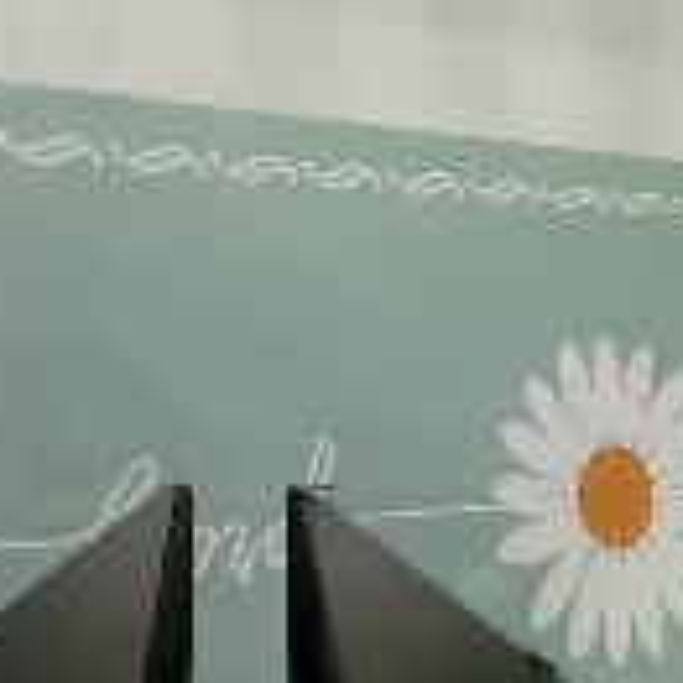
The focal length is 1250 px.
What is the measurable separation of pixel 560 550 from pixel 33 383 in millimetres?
210

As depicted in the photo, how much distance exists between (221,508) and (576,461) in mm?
151

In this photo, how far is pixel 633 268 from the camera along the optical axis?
1.651 ft

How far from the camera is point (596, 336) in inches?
19.24

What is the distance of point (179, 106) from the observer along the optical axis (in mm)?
396

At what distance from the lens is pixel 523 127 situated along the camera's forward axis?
18.84 inches

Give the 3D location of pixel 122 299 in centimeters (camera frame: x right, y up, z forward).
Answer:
(-6.7, 1.3, 37.9)

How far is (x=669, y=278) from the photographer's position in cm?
51.4

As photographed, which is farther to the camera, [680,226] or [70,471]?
[680,226]

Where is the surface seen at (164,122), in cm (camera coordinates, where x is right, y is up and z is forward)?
(-5.6, 6.9, 39.3)

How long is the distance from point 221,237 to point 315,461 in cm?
8.0

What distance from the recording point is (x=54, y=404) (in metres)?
0.364

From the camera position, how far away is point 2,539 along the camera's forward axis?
35.1 cm

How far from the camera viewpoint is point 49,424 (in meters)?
0.362

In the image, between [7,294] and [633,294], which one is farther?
[633,294]

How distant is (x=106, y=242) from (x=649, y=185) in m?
0.239

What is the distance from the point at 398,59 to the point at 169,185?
10.6cm

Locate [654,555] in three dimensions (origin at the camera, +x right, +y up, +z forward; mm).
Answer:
(120, -83, 493)

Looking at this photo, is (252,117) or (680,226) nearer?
(252,117)

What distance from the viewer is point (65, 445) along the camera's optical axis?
364 millimetres

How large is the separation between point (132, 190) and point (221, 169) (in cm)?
3.3
